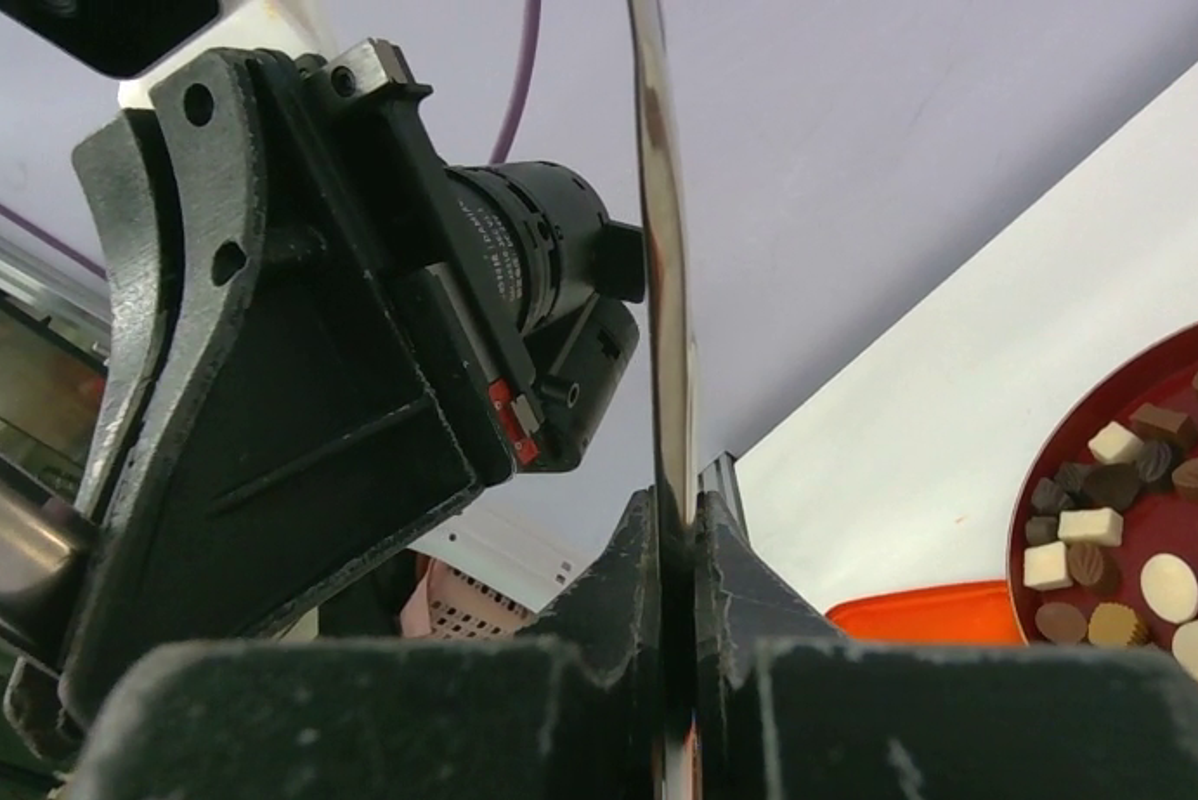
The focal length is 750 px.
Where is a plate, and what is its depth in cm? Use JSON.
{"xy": [1172, 386], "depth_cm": 50.0}
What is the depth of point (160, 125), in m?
0.151
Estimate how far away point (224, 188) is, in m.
0.138
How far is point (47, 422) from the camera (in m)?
0.726
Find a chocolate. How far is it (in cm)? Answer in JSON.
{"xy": [1172, 590], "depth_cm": 41.4}
